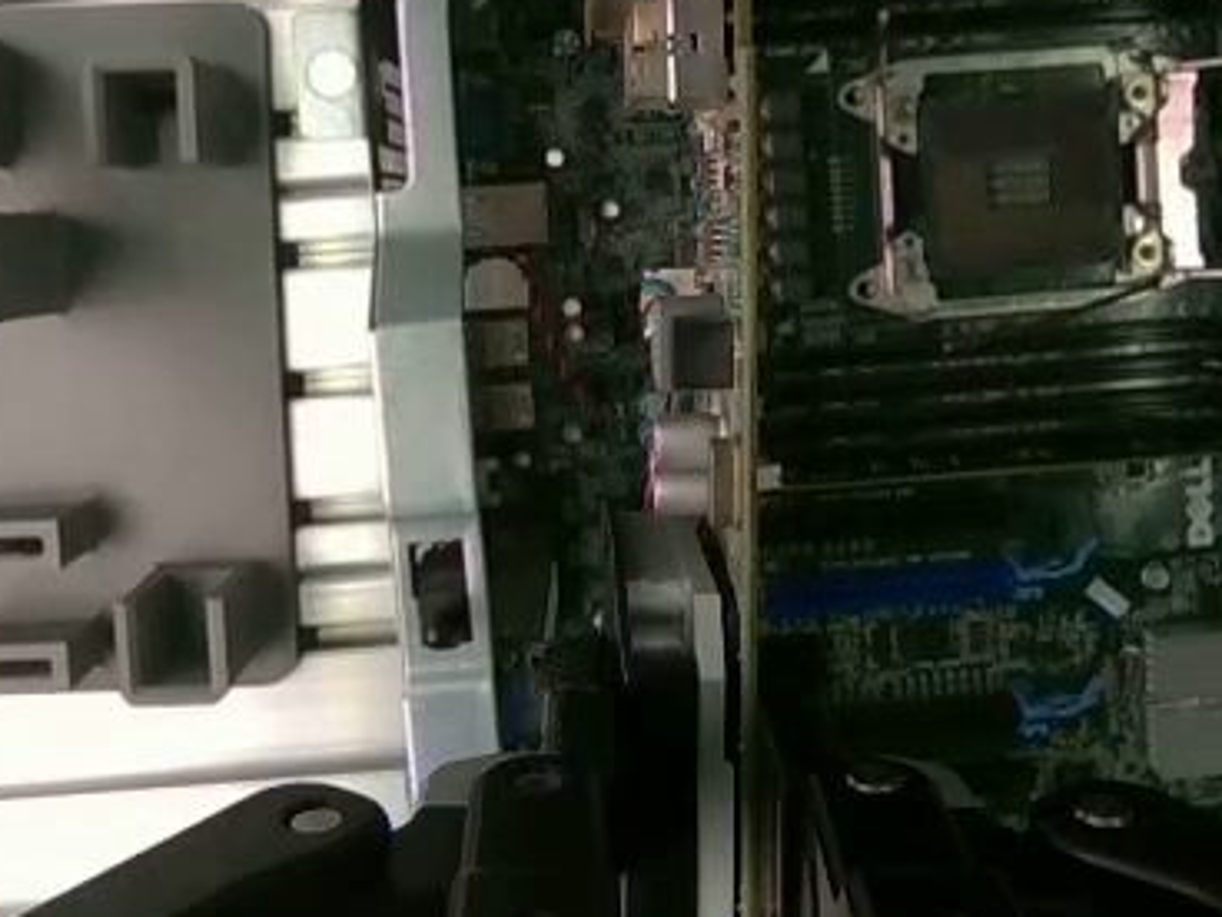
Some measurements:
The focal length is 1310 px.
Would moving the CPU socket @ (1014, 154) left or right bring it to the horizontal centre of the image? -> Left
Is the CPU socket too wide for the robot's fingers, which open to 0.06 metres? -> Yes
